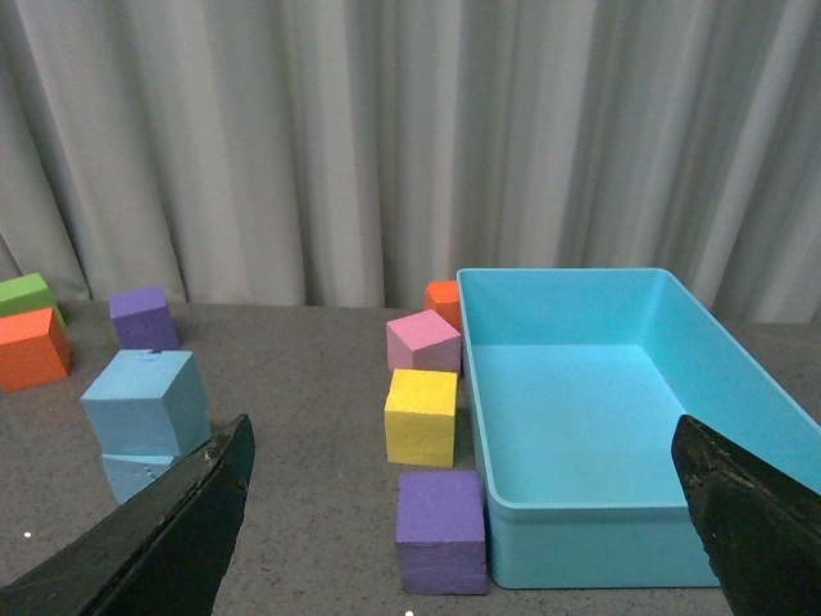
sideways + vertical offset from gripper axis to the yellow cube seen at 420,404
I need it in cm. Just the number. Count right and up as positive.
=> (-0.1, -21.5)
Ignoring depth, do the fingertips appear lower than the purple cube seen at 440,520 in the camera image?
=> No.
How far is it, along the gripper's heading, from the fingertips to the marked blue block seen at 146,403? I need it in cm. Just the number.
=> 21.5
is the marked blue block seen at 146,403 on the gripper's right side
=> No.
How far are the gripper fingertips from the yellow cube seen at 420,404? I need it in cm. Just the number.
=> 33.9
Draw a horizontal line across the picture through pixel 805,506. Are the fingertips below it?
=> No.
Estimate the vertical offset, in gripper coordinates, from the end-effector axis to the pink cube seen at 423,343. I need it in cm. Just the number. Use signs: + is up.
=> -21.7
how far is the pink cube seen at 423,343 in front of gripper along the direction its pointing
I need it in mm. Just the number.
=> 362
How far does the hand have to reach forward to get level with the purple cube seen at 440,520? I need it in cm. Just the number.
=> 15.1
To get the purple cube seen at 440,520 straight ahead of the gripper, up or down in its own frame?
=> down
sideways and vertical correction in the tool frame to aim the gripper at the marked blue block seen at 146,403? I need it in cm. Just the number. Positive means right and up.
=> (-20.4, -17.5)
